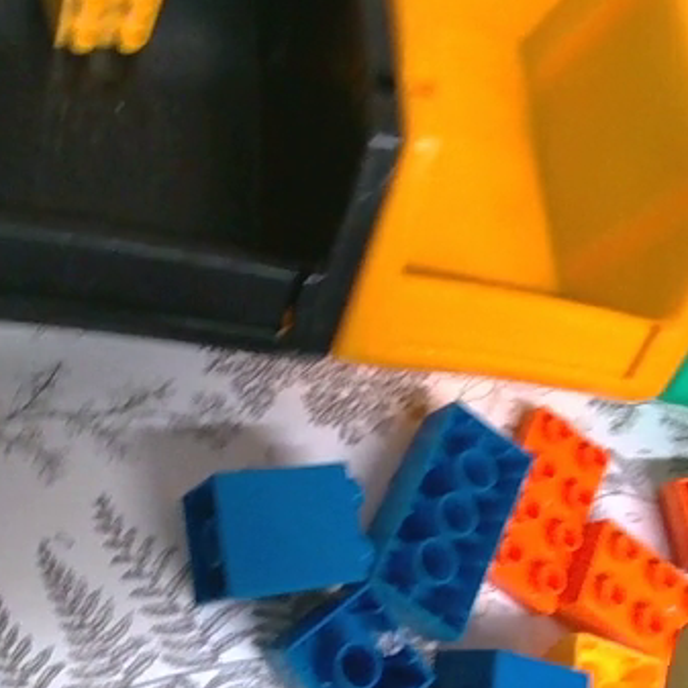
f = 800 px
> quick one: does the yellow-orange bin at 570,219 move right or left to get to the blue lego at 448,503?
left
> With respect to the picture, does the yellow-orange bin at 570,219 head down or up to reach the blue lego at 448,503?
down
